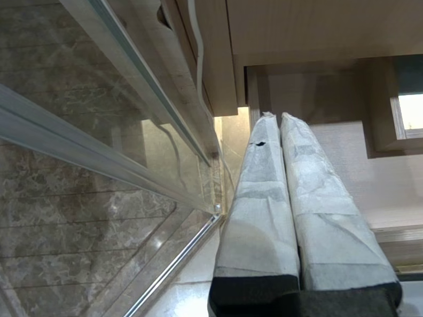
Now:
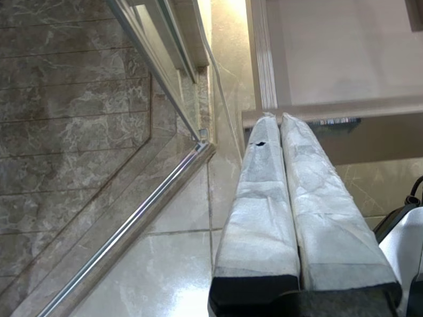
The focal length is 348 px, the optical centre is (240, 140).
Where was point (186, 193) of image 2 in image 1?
[204, 252]
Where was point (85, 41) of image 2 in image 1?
[123, 127]
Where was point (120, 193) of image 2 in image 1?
[153, 253]
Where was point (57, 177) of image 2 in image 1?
[104, 240]
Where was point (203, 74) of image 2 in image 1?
[216, 159]
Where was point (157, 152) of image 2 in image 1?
[181, 220]
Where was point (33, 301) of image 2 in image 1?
out of view
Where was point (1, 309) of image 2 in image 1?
out of view
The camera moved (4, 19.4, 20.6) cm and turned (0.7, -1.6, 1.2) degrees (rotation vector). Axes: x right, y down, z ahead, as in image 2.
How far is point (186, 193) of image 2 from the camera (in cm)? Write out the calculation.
Match in image 1: (204, 252)
Lens distortion: small
With the camera's turn undone = (204, 252) rotated by (-0.7, 1.6, -1.2) degrees = (216, 257)
Disparity in y = 257 - 193 = 64 px
Pixels from centre = 257 - 140 = 117 px
Depth = (focal length * move down - pixels from centre * move ahead) / disparity = (348 * 19.4 - 117 * 20.6) / 64 = (6751.2 - 2410.2) / 64 = 4341 / 64 = 67.8 cm
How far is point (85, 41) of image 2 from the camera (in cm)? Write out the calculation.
Match in image 1: (123, 127)
Lens distortion: small
With the camera's turn undone = (123, 127) rotated by (-0.7, 1.6, -1.2) degrees = (134, 134)
Disparity in y = 134 - 41 = 93 px
Pixels from centre = 134 - 140 = -6 px
Depth = (focal length * move down - pixels from centre * move ahead) / disparity = (348 * 19.4 - (-6) * 20.6) / 93 = (6751.2 - (-123.6)) / 93 = 6874.8 / 93 = 73.9 cm
